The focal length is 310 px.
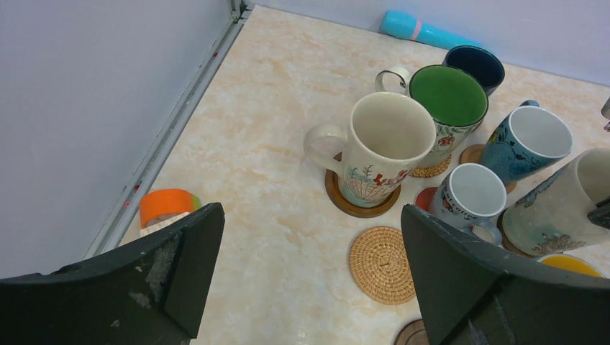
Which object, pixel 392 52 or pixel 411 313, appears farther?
pixel 392 52

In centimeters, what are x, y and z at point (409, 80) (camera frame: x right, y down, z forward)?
(12.8, -11.8, 39.7)

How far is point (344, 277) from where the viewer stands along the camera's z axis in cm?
39.0

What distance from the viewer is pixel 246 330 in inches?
13.94

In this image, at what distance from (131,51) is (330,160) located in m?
0.30

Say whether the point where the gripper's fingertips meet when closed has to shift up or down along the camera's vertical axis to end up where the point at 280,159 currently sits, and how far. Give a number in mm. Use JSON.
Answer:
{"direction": "up", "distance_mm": 39}

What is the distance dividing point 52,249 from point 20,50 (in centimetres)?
22.7

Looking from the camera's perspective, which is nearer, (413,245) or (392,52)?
(413,245)

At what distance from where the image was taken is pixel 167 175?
0.44 meters

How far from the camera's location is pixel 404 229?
145mm

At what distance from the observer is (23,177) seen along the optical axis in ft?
1.02

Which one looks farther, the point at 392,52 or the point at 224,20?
the point at 224,20

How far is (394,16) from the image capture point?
591 millimetres

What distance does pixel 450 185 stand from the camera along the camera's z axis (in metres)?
0.36

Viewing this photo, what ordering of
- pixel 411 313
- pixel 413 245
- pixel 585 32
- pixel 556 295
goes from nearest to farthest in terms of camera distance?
pixel 556 295 < pixel 413 245 < pixel 411 313 < pixel 585 32

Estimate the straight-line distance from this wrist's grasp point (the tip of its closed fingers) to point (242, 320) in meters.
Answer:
0.27

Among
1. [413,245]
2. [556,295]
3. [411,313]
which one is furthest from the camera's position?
[411,313]

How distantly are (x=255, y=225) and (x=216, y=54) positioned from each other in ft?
1.19

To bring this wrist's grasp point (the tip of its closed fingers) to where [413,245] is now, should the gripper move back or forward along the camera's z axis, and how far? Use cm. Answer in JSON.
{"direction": "back", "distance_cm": 1.8}

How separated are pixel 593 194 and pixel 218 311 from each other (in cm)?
46.0

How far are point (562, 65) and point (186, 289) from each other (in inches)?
30.55

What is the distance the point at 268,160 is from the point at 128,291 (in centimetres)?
39.4

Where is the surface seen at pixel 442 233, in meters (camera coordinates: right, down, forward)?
(0.044, 0.020, 0.103)

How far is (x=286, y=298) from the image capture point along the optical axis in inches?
14.68

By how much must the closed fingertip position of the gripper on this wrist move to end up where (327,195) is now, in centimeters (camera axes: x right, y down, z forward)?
(2.5, 1.3, 29.3)

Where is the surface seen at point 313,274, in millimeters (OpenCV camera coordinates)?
(4, 128, 389)

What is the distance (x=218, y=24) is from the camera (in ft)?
2.04
